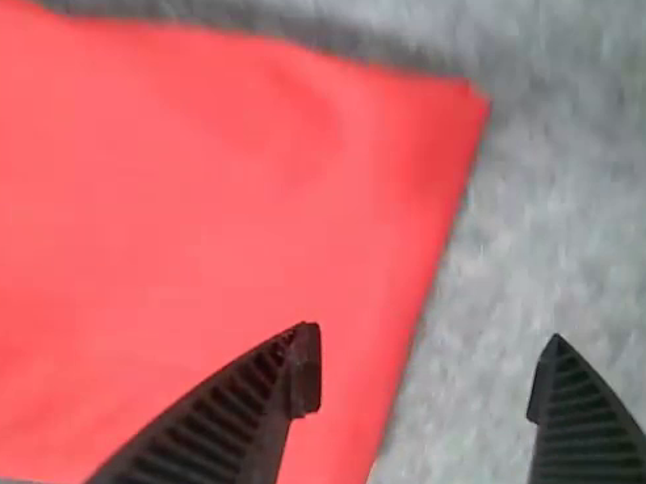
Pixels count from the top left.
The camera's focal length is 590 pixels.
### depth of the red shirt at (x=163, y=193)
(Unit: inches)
7.2 inches

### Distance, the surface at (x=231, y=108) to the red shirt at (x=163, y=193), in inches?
1.3 inches

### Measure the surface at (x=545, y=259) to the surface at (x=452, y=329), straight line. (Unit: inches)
1.5 inches

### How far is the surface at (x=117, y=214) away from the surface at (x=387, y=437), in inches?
4.6 inches

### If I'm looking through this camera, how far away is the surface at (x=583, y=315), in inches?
7.2 inches

